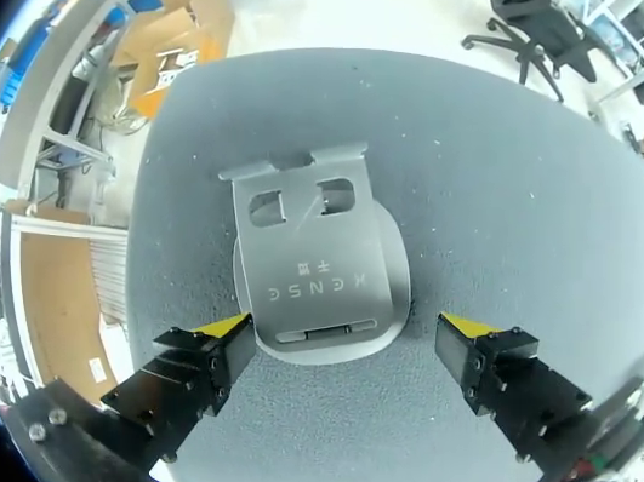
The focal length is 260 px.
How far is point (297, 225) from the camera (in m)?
0.104
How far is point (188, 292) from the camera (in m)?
0.119
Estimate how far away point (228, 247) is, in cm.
12.2
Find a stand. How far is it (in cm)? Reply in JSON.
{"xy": [315, 264], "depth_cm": 10.3}
